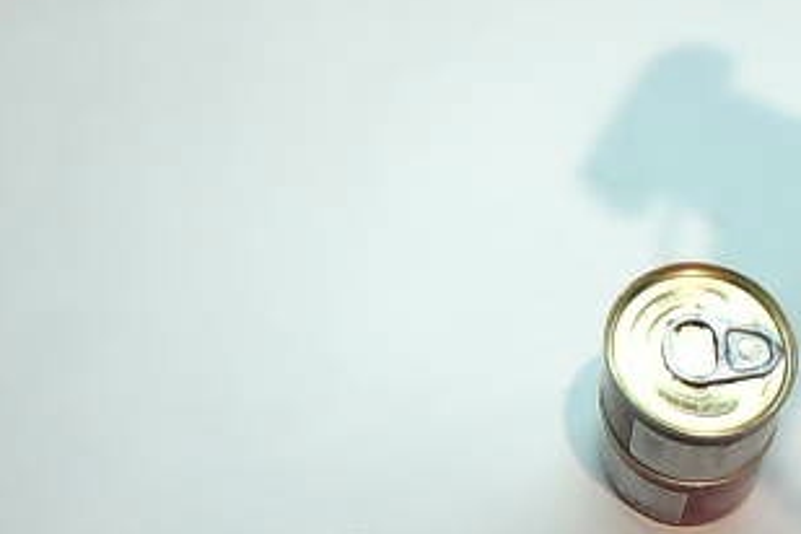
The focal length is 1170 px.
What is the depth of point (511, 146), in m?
0.468
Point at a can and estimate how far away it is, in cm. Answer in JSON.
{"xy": [698, 343], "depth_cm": 33.6}
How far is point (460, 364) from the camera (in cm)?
41.2
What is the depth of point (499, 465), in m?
0.390
